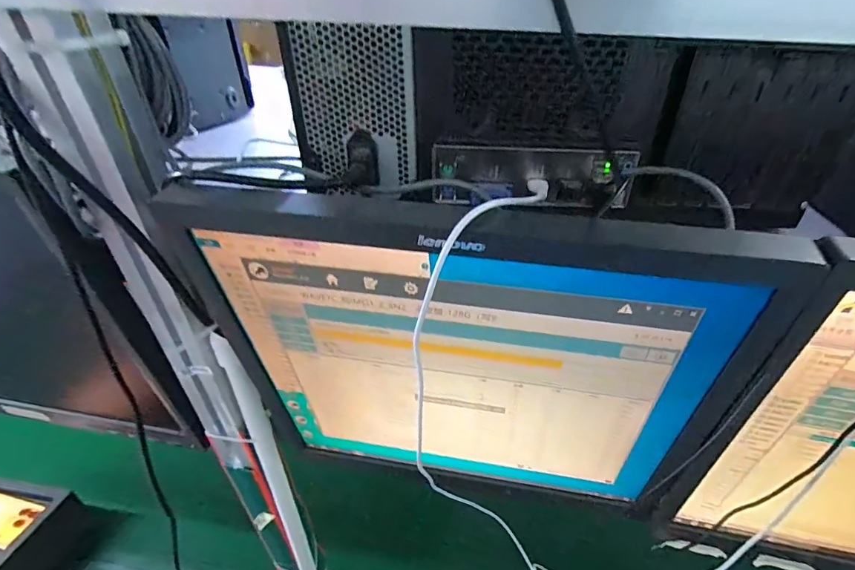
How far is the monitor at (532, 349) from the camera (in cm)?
32.7
